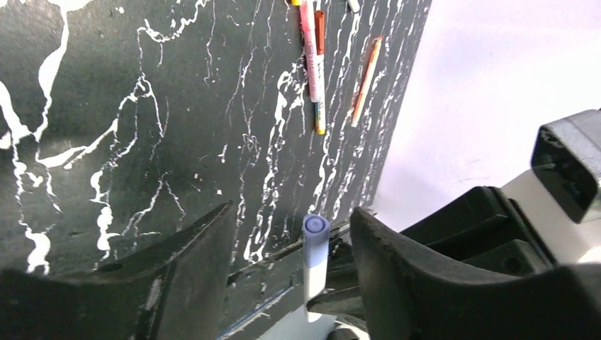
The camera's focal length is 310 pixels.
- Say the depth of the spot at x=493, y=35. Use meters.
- Somewhere near 0.693 meters.
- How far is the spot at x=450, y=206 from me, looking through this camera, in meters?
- Maybe 0.185 meters.
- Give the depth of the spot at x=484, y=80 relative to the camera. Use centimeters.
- Estimated at 70.3 centimeters.
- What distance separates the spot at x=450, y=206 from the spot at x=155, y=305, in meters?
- Straight line: 0.172 meters.
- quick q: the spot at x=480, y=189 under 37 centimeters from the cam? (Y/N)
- Y.
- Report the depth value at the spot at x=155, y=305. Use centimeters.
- Roughly 6.7 centimeters from the viewpoint.
